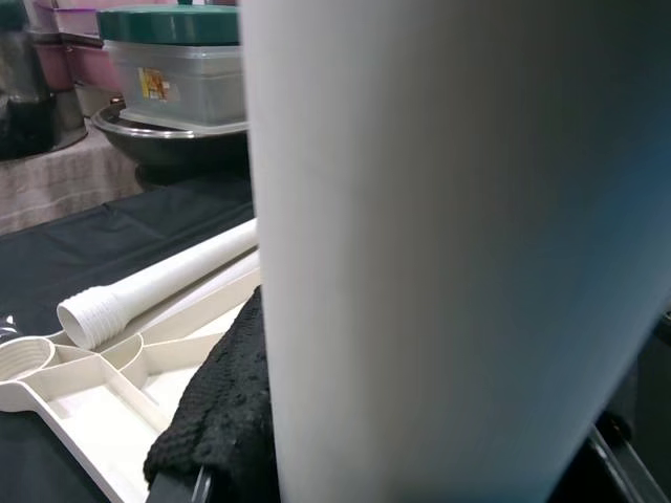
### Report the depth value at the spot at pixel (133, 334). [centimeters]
35.7cm

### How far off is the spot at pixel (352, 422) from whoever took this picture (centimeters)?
6.3cm

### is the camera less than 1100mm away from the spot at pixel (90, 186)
Yep

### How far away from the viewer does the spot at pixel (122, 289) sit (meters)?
0.358m

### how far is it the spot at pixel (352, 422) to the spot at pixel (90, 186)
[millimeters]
882mm

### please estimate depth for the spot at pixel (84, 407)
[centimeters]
30.2cm

